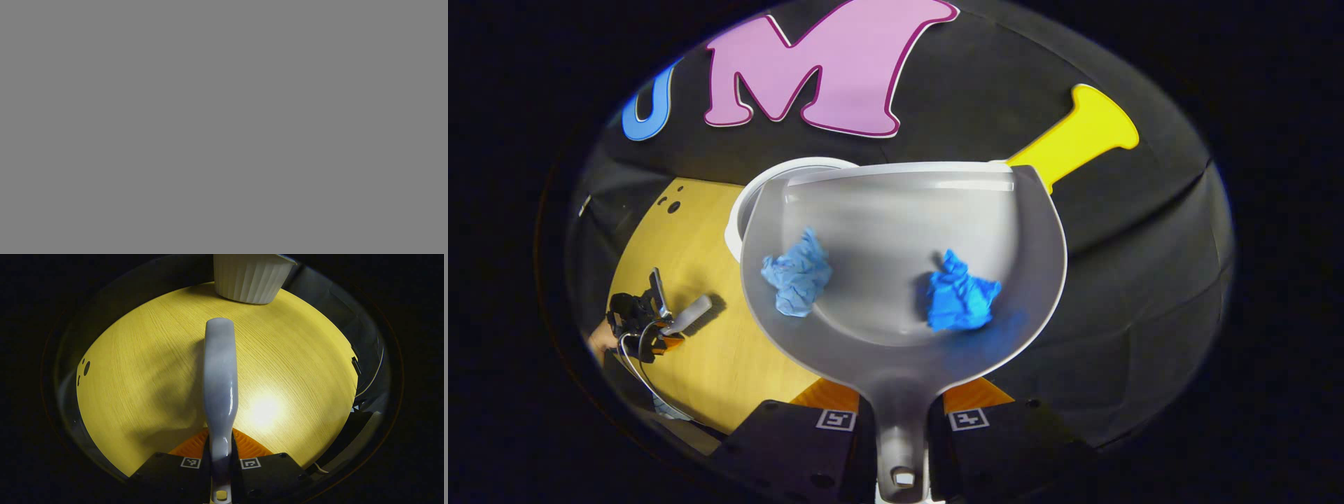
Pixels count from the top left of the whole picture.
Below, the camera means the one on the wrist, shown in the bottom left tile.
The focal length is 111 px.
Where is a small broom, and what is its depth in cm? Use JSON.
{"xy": [220, 375], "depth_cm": 9.2}
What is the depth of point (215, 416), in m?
0.088
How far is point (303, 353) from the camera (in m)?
0.169
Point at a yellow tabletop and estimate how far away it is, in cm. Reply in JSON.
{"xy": [139, 375], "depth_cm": 13.1}
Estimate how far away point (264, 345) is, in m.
0.163
